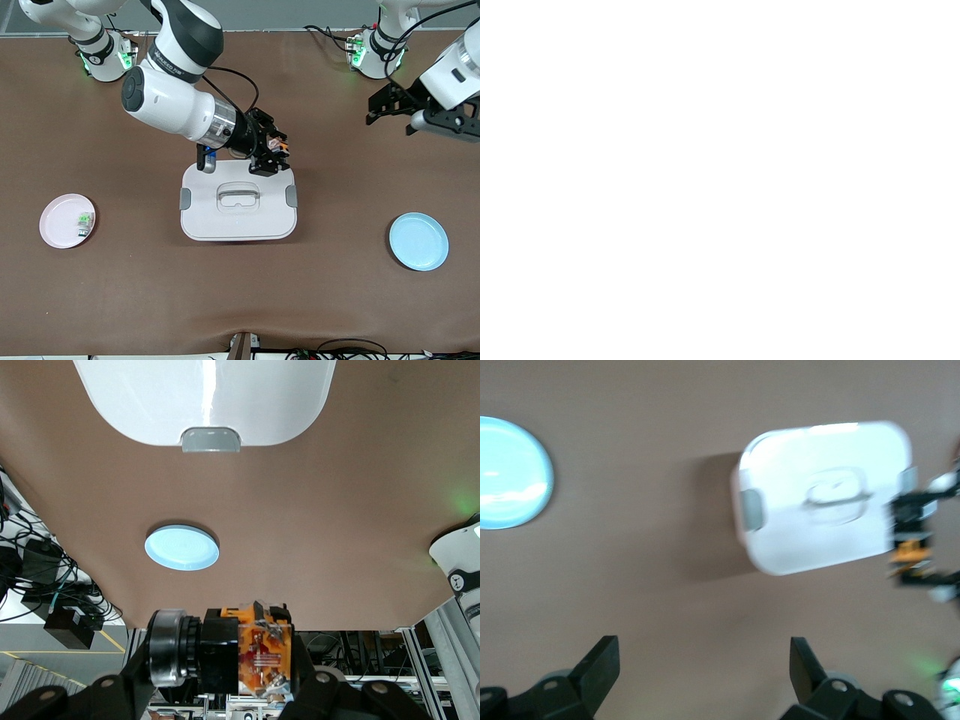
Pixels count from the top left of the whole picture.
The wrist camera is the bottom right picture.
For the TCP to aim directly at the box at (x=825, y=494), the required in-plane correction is 7.3 inches to the right and 4.6 inches up.
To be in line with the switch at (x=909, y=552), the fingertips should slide 5.8 inches to the right.
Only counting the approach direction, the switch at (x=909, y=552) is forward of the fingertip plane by 2.0 inches.
